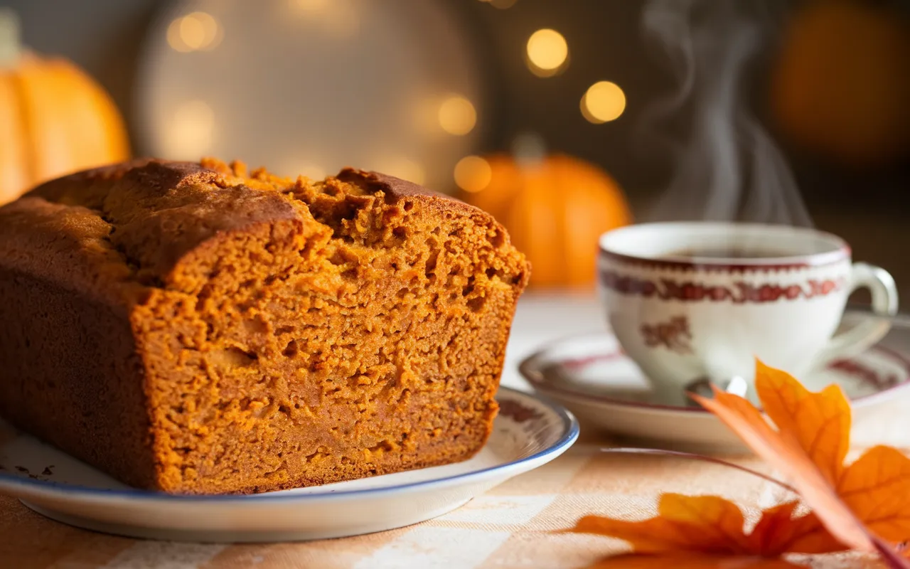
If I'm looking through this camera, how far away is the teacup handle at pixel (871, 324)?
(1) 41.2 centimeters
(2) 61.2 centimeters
2
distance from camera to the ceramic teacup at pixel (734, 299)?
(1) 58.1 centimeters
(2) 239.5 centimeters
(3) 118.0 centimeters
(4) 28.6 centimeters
1
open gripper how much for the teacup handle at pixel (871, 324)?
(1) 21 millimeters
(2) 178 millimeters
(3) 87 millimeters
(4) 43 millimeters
1
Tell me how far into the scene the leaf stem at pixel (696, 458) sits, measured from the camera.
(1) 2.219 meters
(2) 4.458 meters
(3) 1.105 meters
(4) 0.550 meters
4
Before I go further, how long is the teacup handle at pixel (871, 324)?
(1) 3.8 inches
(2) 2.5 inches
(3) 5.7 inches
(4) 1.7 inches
4
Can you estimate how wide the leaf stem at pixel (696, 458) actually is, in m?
0.002 meters
